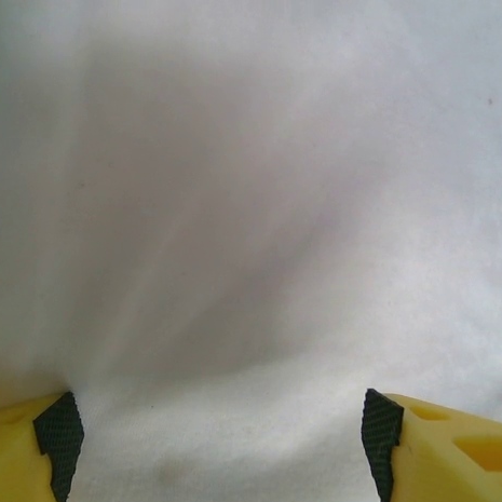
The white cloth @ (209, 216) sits 4.6 centimetres from the gripper's fingertips.
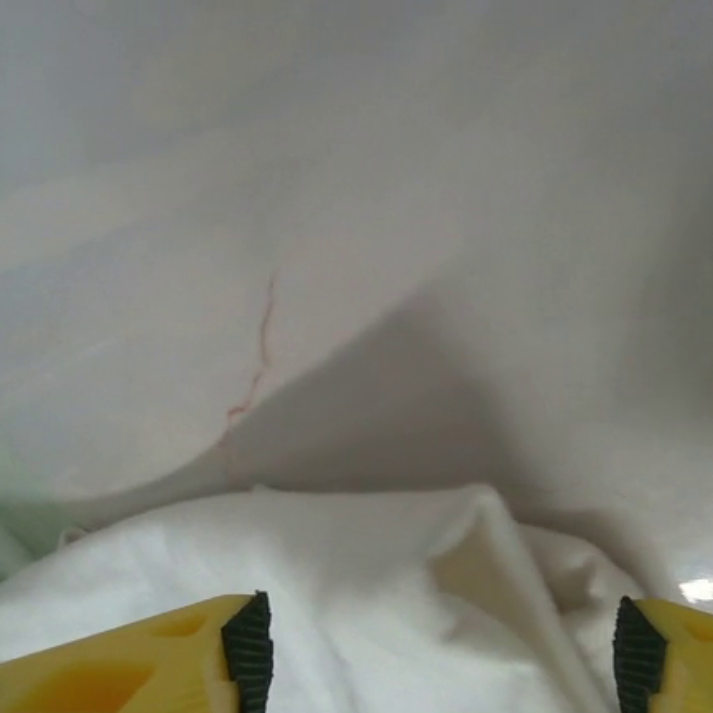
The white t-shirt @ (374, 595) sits 4.3 centimetres from the gripper's fingertips.
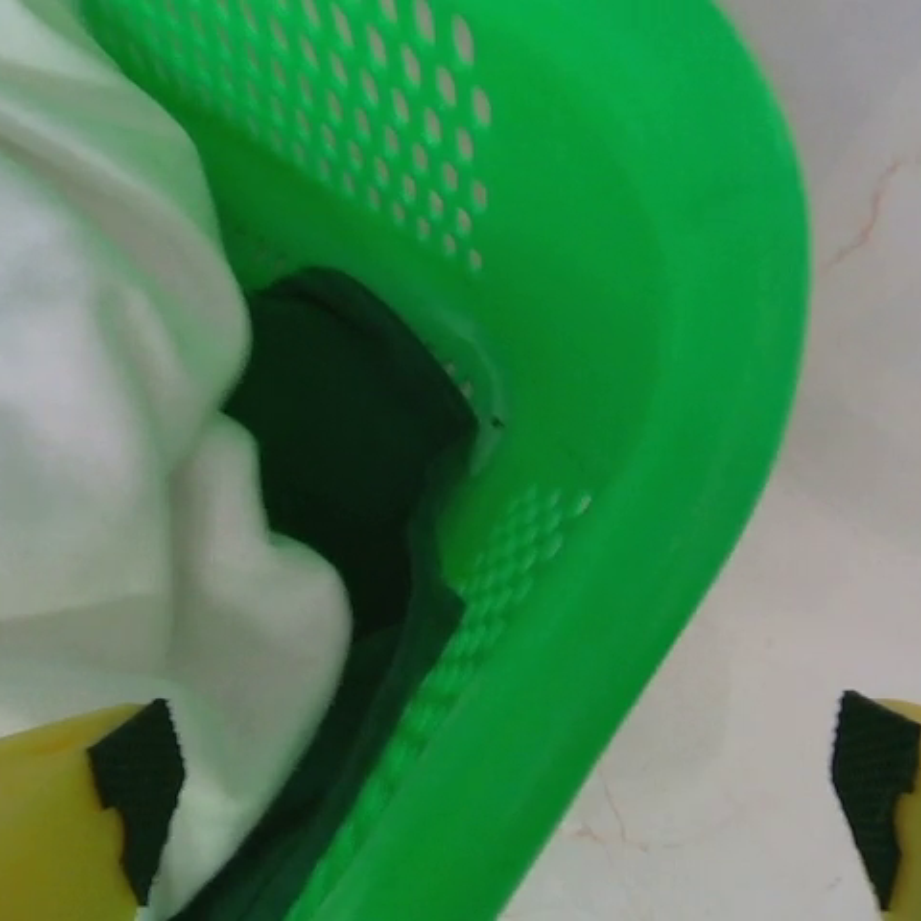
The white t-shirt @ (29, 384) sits 9.1 centimetres from the gripper's fingertips.
